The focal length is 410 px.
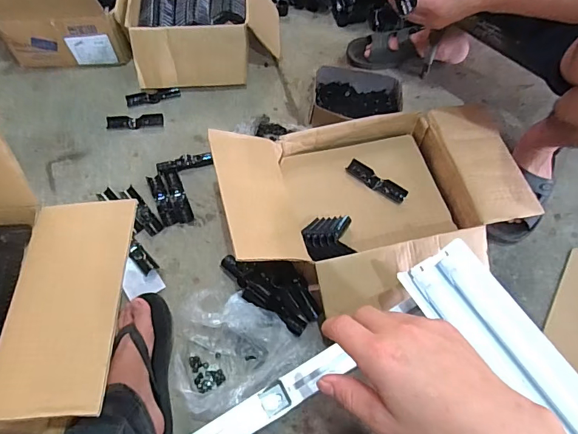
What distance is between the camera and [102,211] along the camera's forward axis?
53.4cm

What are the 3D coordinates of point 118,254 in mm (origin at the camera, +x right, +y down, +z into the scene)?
(-212, 47, 510)

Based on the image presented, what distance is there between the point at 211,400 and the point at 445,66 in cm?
101.2

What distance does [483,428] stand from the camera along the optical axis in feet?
0.769

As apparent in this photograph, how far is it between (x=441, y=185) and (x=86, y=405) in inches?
28.37

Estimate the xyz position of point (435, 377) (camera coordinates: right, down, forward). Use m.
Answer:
(0.090, 0.099, 0.252)

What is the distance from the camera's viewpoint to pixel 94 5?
37.04 inches

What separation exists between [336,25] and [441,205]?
2.278ft

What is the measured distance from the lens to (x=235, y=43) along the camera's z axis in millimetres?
983

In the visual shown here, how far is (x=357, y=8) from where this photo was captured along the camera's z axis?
3.996 ft

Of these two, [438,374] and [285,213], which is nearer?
[438,374]

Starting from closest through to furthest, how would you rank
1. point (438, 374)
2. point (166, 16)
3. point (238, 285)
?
1. point (438, 374)
2. point (238, 285)
3. point (166, 16)

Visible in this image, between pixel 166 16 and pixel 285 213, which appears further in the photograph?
pixel 166 16

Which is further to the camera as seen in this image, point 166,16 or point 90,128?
point 166,16

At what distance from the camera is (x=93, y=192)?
0.884m

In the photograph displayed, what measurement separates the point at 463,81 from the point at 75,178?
1.006 meters

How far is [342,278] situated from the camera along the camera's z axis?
68.0 centimetres

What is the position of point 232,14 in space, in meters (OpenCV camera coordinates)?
(-0.151, -0.542, 1.100)

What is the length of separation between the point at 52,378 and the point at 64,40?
85.5cm

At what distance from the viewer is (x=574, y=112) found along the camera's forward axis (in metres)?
0.636

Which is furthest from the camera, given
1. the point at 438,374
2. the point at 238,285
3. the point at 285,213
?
the point at 238,285

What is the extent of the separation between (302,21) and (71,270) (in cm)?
100.3

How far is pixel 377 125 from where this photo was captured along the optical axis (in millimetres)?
868
